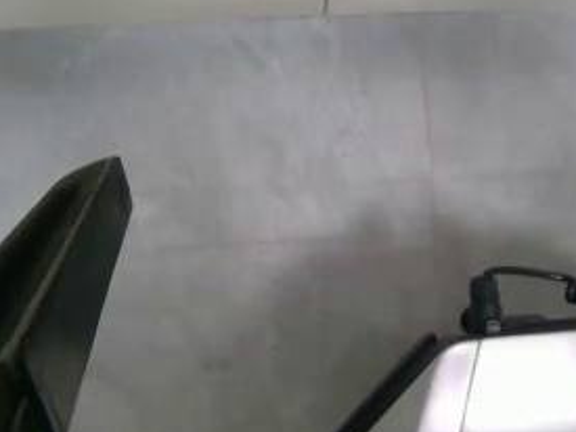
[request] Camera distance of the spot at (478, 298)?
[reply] 0.572 meters
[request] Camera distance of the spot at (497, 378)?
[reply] 0.526 meters
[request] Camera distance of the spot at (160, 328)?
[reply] 0.773 meters
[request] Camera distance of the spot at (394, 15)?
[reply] 0.819 meters
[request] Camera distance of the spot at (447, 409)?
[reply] 0.522 meters
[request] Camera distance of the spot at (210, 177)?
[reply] 0.797 meters
